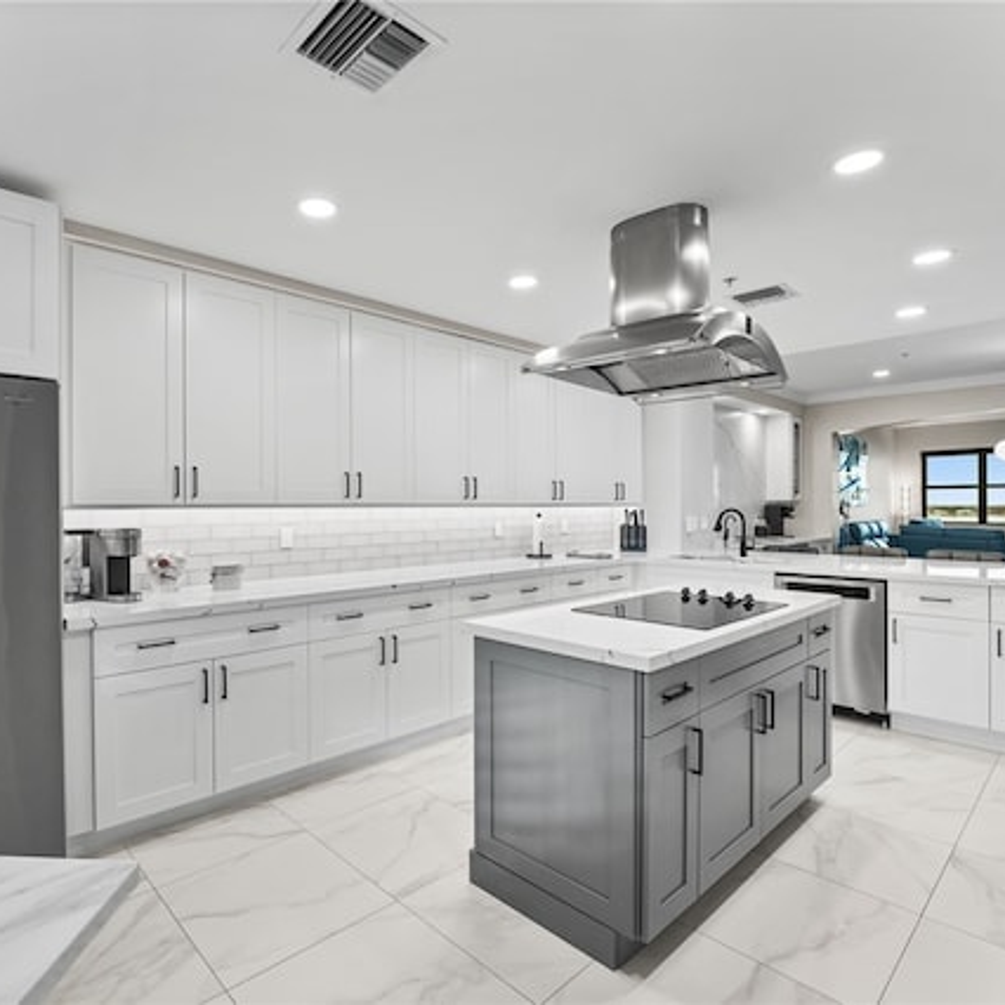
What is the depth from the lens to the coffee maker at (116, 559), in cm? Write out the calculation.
Edges: (112, 528), (112, 599)
Actual span across the view ~ 31.0 cm
Span in the image = 599 - 528 = 71 px
Focal length ~ 670 px
Distance from the camera = focal length * actual span / span in the image = 670 * 31.0 / 71 = 292.5 cm
